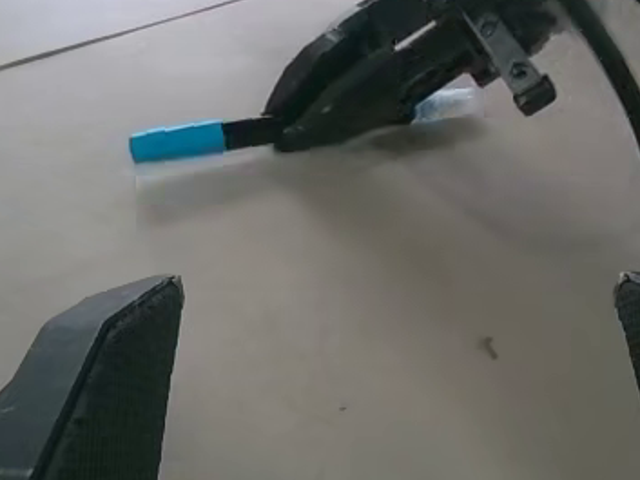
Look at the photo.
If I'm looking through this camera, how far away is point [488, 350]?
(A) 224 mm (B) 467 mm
(A) 224 mm
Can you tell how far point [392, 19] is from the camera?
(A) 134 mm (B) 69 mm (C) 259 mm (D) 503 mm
(C) 259 mm
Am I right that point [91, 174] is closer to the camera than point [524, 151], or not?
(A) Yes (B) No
(A) Yes
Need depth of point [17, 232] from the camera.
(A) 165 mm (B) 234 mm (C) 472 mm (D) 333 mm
(B) 234 mm
